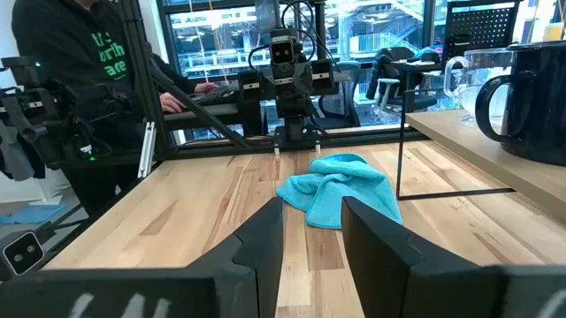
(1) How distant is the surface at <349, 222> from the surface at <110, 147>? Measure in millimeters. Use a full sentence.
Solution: As the crow flies, the surface at <110, 147> to the surface at <349, 222> is 948 millimeters.
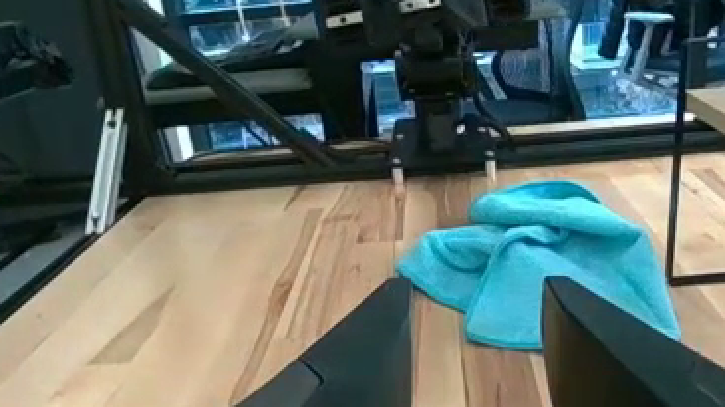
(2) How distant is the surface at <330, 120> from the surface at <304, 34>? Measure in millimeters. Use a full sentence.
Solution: As the crow flies, the surface at <304, 34> to the surface at <330, 120> is 155 millimeters.
